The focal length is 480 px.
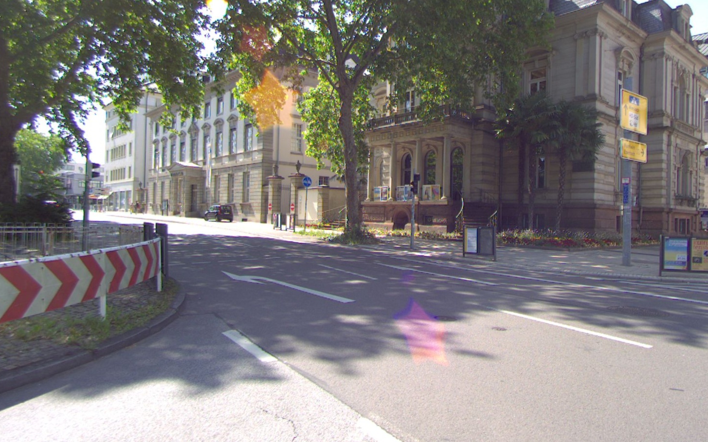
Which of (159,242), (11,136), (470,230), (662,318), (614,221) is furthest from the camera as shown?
(614,221)

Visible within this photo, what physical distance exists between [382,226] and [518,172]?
28.0ft

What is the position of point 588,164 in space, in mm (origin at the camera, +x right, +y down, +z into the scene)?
(12210, -2825, 24629)

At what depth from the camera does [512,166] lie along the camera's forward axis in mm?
28212

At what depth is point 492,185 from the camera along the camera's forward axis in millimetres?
28679

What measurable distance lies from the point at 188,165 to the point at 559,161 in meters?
41.3

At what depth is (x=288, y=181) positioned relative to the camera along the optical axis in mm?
45788

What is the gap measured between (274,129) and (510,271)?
117ft

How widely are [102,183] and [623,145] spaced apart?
7804 cm

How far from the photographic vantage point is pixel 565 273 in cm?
1229

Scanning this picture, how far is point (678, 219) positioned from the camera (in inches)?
1203

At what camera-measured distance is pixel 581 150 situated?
78.2ft

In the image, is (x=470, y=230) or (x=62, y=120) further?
(x=62, y=120)

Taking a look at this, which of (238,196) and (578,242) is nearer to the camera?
(578,242)

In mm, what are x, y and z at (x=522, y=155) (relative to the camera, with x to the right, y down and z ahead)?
(9913, -3714, 27809)

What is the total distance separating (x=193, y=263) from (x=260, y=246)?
4425mm

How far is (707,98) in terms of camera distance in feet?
148

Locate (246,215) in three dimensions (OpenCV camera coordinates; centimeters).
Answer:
(-1009, -50, 4544)

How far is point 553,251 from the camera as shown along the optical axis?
17937 millimetres

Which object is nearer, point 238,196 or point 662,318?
point 662,318

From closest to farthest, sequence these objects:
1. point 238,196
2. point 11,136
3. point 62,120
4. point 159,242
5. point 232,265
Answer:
point 159,242
point 232,265
point 11,136
point 62,120
point 238,196

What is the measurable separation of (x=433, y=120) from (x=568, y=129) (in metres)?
7.45

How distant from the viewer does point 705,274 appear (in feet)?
42.8
